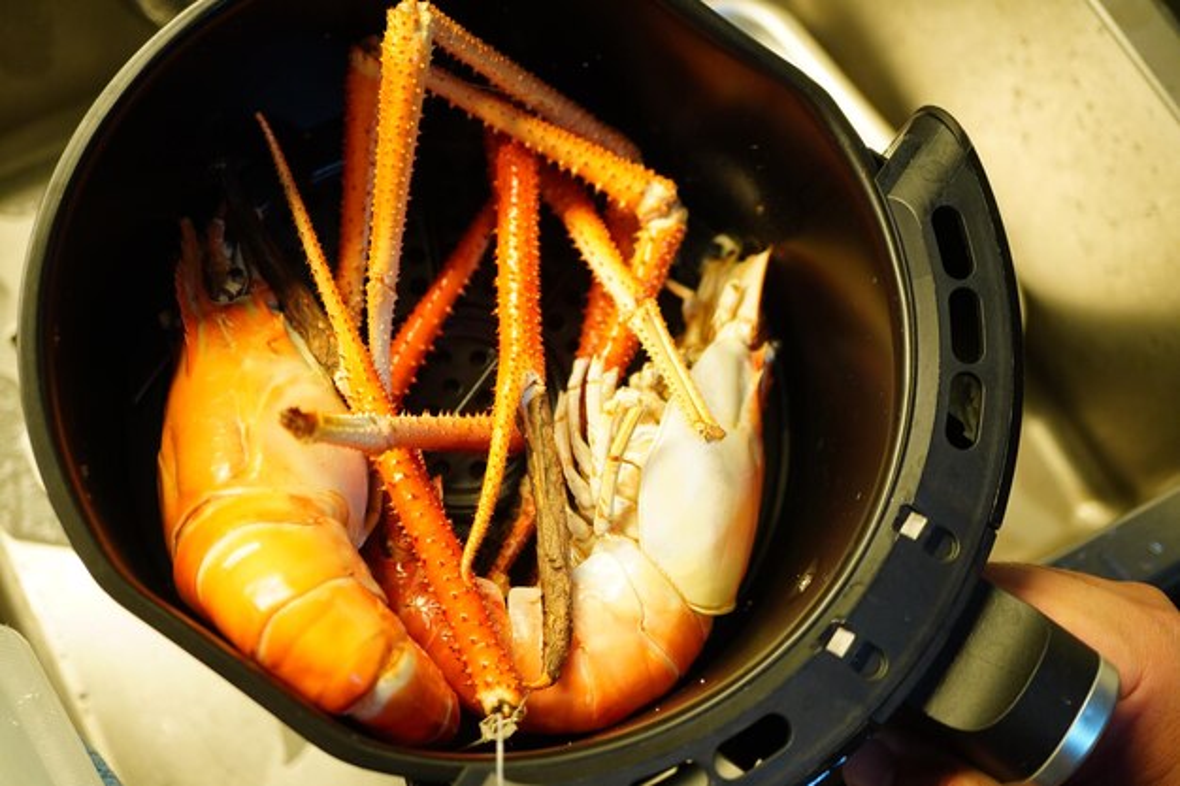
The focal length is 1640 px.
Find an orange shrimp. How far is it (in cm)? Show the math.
Position in the image: (279, 521)
Endpoints: (185, 223), (385, 736)
Size in the image = sqrt((385 - 185)^2 + (736 - 223)^2) = 551 px
Physical size: about 14.5 cm
Distance from the camera = focal length * physical size / size in the image = 1640 * 14.5 / 551 = 43.2 cm
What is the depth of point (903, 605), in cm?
38.7
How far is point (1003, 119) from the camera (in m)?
0.54
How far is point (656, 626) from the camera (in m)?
0.46
